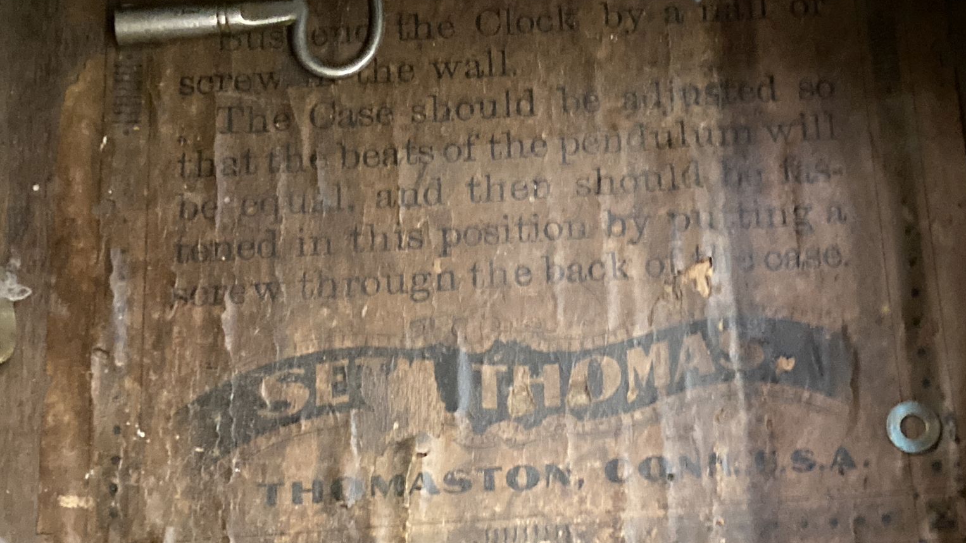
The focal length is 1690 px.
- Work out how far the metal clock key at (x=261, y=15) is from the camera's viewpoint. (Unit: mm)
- 324 millimetres.
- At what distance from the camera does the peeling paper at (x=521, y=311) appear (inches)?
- 12.4 inches.
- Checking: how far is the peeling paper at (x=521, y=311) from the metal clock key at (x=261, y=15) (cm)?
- 7.6 centimetres.
